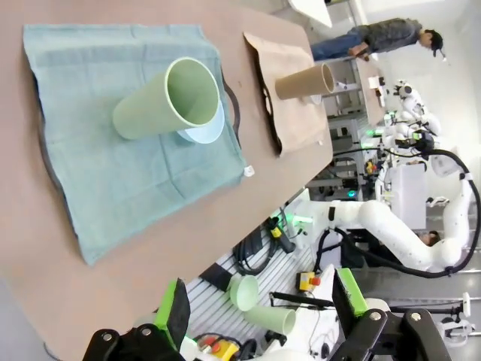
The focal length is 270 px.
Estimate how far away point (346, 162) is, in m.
2.70
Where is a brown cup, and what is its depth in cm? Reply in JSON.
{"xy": [314, 80], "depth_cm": 68.5}
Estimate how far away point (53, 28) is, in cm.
29.6
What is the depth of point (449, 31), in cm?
259.4
